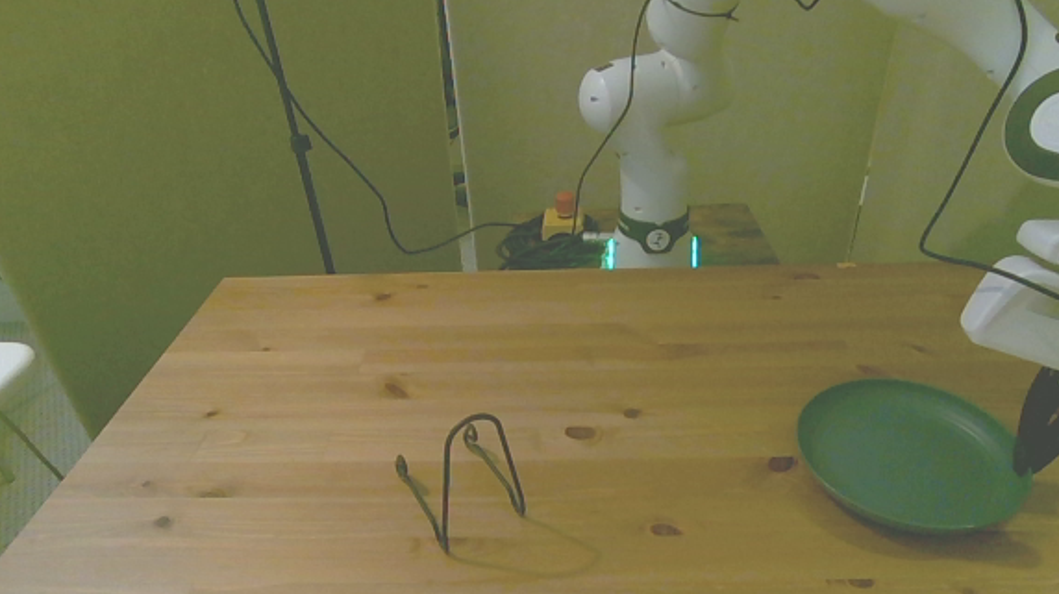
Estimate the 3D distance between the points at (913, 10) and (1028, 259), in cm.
25.7
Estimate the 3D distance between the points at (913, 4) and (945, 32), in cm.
5.4
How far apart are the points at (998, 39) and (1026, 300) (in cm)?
26.7
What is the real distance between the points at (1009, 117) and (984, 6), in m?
0.15
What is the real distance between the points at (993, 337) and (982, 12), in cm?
30.8
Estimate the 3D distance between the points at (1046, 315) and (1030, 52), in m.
0.26
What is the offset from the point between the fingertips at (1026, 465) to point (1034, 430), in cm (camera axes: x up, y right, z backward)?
3.4, -0.9, 2.2
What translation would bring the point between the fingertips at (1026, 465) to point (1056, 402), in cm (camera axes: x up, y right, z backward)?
5.8, 0.1, 3.4
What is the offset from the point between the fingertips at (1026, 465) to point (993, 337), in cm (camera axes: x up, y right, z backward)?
11.1, -5.7, 4.5
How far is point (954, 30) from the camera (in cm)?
66.3
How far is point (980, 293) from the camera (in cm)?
57.8
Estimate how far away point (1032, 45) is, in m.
0.64
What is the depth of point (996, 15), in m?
0.65
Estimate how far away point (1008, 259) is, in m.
0.57
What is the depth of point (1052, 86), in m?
0.53
